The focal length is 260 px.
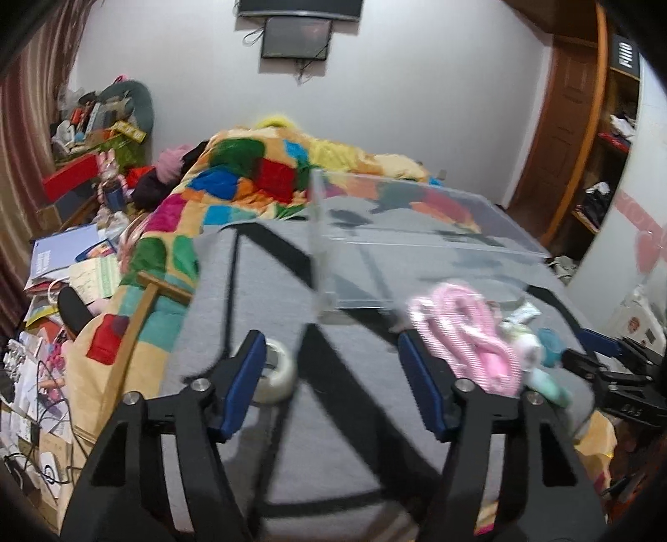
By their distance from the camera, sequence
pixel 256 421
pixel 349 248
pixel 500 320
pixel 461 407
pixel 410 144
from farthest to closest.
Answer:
pixel 410 144
pixel 500 320
pixel 349 248
pixel 256 421
pixel 461 407

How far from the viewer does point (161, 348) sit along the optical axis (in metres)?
0.264

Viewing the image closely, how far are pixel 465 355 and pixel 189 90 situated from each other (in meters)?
1.842

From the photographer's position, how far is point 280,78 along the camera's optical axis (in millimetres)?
1237

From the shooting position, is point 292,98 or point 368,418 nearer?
point 368,418

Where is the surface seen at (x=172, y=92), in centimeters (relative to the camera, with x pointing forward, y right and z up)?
(109.8, -103.2, 113.8)

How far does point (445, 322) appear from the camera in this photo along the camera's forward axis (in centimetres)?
17.8

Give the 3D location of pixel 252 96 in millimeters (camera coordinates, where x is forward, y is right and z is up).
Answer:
(1283, -506, 1096)

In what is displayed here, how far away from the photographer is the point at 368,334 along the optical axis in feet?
0.660

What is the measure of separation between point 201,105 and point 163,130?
0.323 meters

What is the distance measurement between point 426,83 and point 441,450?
1976mm

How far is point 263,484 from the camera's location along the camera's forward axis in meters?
0.101

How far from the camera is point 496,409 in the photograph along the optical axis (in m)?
0.062

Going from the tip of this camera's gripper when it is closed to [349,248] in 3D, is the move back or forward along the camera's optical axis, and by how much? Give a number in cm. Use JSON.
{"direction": "forward", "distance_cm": 4.5}

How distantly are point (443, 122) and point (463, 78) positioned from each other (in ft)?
1.385

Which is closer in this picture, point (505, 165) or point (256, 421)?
point (256, 421)

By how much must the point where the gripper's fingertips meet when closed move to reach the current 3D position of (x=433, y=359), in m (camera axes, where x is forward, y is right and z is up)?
(-0.044, 0.038, 0.001)

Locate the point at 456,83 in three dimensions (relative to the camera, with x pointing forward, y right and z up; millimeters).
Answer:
(1353, 913, 1381)

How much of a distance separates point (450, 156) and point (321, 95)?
1135 millimetres

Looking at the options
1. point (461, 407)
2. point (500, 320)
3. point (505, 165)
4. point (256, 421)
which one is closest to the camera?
point (461, 407)

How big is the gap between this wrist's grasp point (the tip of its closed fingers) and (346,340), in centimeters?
6.8

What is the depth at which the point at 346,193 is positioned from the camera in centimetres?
30.9

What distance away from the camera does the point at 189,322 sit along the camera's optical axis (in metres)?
0.186

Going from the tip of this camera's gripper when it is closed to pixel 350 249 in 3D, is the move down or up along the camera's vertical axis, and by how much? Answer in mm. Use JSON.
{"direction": "up", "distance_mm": 49}

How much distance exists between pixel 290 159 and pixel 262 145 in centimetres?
9.6

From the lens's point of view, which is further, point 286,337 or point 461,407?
point 286,337

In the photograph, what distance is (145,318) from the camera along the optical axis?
0.283 meters
